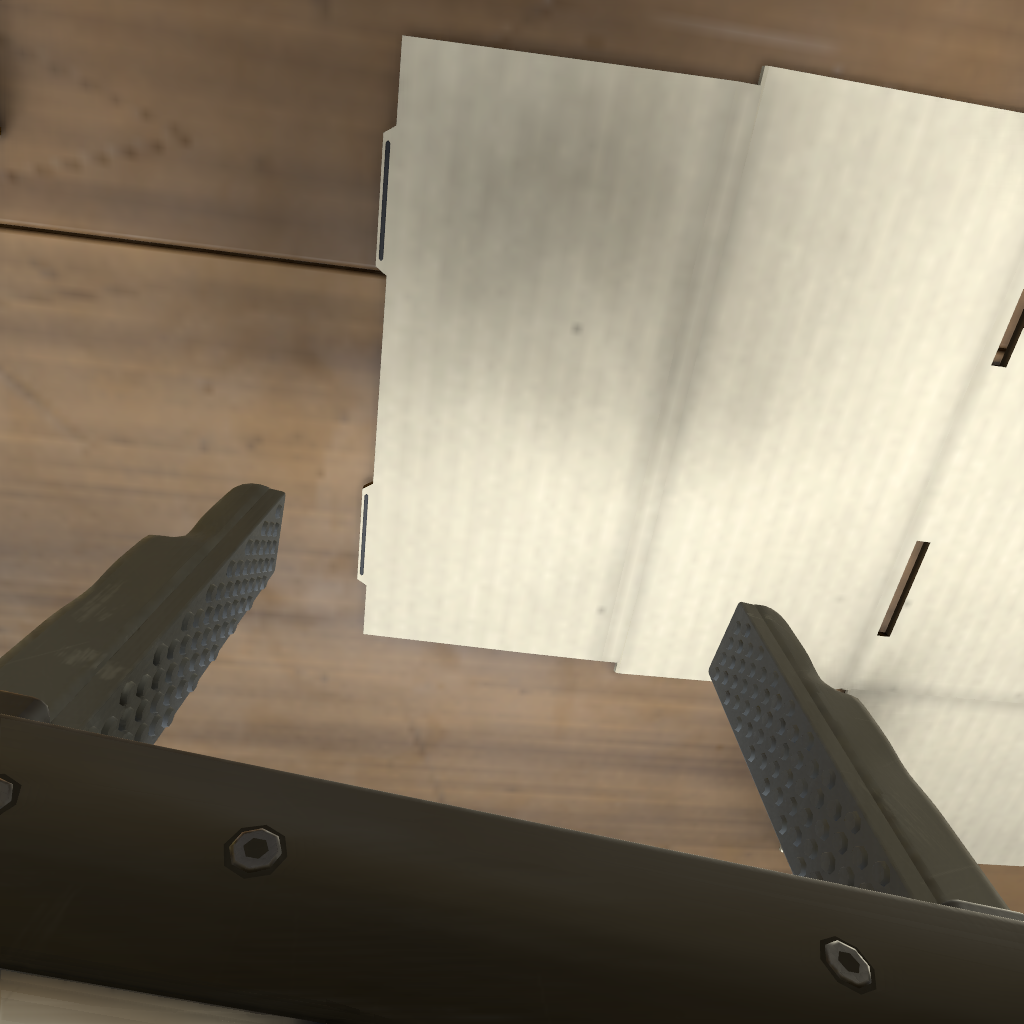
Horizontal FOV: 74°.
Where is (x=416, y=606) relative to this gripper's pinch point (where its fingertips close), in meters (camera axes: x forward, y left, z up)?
(0.070, 0.030, -0.014)

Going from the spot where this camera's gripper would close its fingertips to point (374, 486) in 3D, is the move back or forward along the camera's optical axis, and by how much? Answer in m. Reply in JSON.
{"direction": "forward", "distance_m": 0.052}

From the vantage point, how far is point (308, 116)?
167 mm

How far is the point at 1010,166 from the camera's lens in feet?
0.583

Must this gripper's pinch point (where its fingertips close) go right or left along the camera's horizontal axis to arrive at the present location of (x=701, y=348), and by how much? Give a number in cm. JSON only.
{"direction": "right", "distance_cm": 5.4}

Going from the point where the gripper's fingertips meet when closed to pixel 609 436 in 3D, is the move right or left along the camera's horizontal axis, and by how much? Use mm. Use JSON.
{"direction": "right", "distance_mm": 30}

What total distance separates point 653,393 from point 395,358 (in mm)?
74

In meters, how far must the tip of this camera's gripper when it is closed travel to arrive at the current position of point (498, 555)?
0.064

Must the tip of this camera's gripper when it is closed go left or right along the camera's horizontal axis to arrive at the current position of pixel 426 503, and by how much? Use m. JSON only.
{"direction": "left", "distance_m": 0.025}

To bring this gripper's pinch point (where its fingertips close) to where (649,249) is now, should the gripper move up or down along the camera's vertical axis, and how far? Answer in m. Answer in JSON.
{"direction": "up", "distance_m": 0.086}

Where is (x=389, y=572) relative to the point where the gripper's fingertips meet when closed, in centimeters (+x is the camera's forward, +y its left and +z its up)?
(6.5, 3.8, -0.3)

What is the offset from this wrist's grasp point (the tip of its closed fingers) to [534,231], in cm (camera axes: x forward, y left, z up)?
(2.6, -0.7, 8.9)

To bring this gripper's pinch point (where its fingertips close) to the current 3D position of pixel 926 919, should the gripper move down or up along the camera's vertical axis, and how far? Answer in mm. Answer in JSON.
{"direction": "down", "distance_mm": 22}

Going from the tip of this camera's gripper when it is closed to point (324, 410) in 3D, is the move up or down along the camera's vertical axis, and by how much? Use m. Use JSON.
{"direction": "up", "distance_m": 0.046}

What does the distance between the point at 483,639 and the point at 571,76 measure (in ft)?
0.533

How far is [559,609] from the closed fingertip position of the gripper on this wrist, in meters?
0.077

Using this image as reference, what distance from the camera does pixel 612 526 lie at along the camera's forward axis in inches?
8.43

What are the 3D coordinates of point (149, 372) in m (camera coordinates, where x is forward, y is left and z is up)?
(0.190, 0.101, 0.039)

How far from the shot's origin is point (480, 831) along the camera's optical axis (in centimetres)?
6.1

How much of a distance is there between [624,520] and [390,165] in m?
0.119
